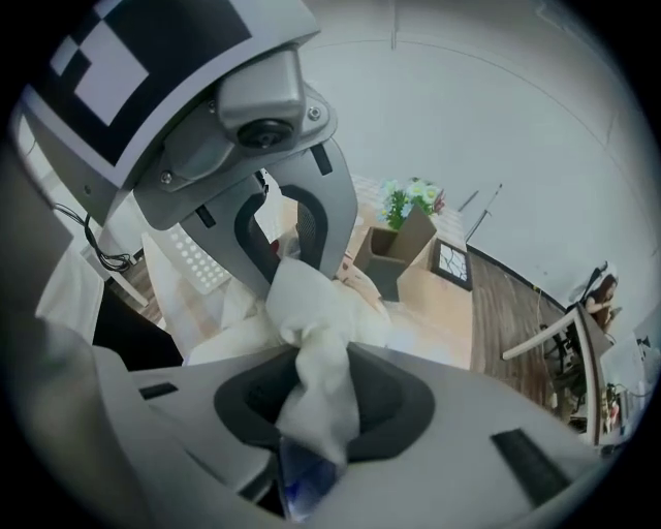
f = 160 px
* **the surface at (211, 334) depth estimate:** 0.212 m.
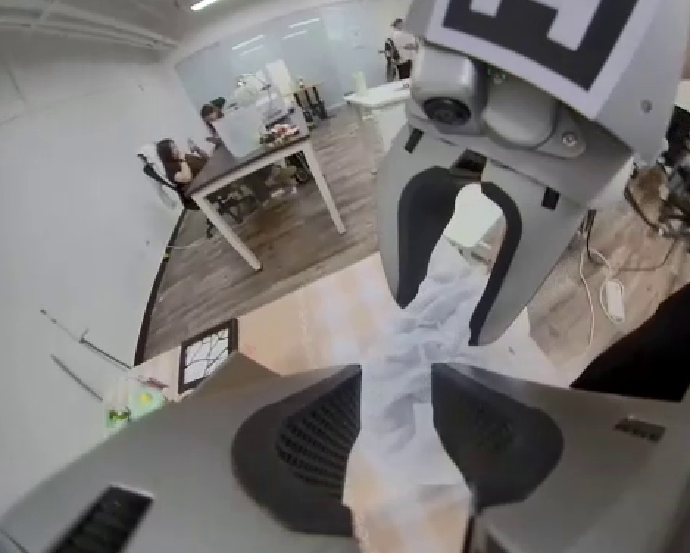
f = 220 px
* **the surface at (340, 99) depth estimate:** 3.651 m.
